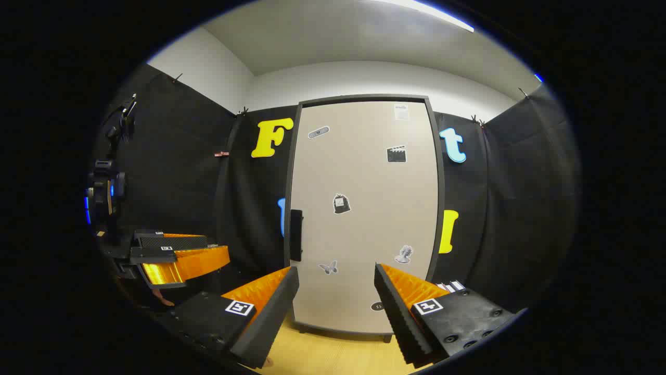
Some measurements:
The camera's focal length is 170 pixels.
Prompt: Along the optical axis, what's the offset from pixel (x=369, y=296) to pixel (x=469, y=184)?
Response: 446mm behind.

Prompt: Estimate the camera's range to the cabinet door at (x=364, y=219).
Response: It's 350mm away.

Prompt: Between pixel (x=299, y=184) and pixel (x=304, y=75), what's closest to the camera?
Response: Should be pixel (x=299, y=184).

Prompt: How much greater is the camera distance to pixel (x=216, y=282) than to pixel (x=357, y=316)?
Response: By about 475mm.

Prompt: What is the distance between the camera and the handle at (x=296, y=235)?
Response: Roughly 384mm.

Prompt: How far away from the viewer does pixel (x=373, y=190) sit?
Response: Its depth is about 350mm.

